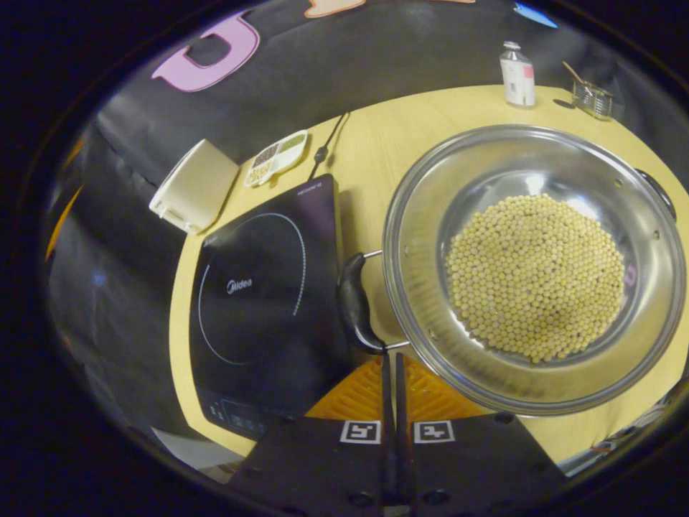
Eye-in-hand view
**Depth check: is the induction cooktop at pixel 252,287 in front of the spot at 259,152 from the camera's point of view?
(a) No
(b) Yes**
b

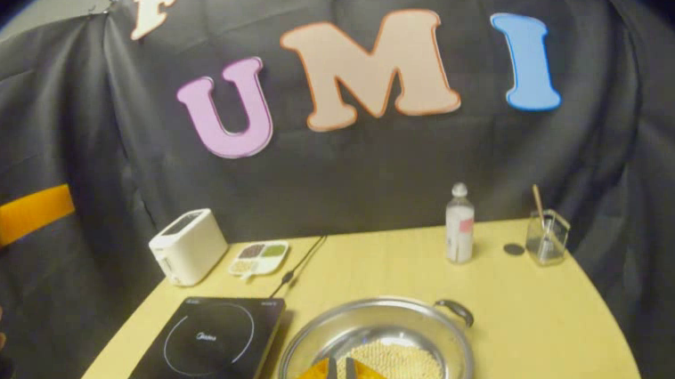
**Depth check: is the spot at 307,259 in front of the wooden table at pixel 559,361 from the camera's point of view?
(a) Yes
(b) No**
b

